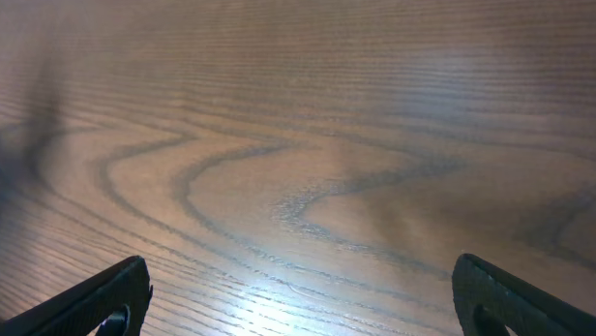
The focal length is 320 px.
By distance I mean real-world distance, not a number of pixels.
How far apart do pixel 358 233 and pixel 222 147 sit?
0.401ft

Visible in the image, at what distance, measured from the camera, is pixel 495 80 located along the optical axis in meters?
0.189

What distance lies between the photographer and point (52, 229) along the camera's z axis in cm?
28.6

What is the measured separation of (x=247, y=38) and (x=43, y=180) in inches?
9.73

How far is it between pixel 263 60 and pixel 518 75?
0.573 feet

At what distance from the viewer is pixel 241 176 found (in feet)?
0.763

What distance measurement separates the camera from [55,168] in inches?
12.01

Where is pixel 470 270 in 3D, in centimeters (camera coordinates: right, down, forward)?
(4.6, 2.7, 8.3)

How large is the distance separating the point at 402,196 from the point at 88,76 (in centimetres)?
33.2

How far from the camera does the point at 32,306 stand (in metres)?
0.271

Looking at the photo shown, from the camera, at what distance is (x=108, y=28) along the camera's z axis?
1.085 feet

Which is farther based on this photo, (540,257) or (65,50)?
(65,50)

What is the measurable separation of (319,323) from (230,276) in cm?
6.8

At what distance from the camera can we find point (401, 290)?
0.590ft

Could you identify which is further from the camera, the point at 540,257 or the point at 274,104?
the point at 274,104

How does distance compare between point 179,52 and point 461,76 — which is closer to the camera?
point 461,76

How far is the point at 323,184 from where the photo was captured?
210 millimetres

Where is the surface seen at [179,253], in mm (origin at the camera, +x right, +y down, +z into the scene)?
(-89, 64, 235)

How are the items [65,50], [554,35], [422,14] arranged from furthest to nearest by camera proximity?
[65,50]
[422,14]
[554,35]

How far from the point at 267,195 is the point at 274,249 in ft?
0.123

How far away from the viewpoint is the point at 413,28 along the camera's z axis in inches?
8.46

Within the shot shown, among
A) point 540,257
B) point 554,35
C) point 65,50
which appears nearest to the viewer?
point 540,257

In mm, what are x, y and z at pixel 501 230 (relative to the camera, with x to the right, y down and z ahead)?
(111, 34, 170)
